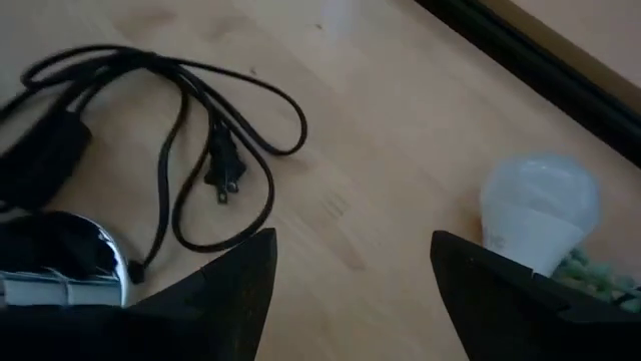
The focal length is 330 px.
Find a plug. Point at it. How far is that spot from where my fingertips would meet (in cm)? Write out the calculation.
Where the fingertips would meet: at (354, 237), depth ≈ 10.9 cm
Plug: at (227, 168), depth ≈ 20.2 cm
Ahead = object depth − fingertip depth = 20.2 − 10.9 = 9.3 cm
Right of the fingertips ≈ -6.9 cm
Down from the fingertips ≈ -2.7 cm
Distance = √(ahead² + right² + down²) = √(9.3² + (-6.9)² + (-2.7)²) = 11.9 cm
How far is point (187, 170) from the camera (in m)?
0.206
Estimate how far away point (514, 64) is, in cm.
25.6
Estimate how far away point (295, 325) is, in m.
0.165
